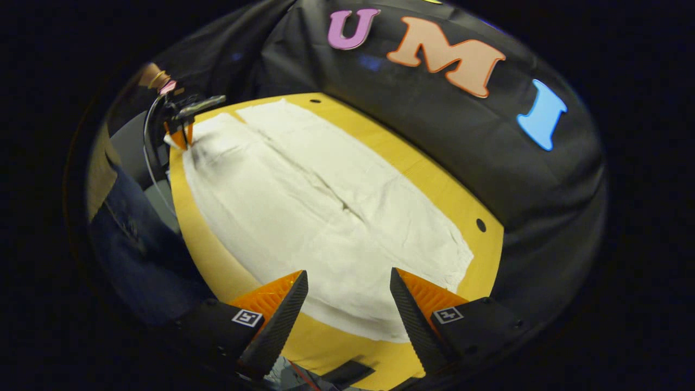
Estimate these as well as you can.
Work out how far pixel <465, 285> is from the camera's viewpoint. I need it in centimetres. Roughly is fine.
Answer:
28 cm
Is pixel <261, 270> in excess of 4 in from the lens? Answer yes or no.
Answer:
Yes
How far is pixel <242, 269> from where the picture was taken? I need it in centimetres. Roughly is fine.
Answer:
20 cm
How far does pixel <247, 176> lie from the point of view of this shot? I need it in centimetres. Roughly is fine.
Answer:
31 cm
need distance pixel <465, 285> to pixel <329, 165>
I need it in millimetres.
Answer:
444 mm
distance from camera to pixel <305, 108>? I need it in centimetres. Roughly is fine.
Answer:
59 cm
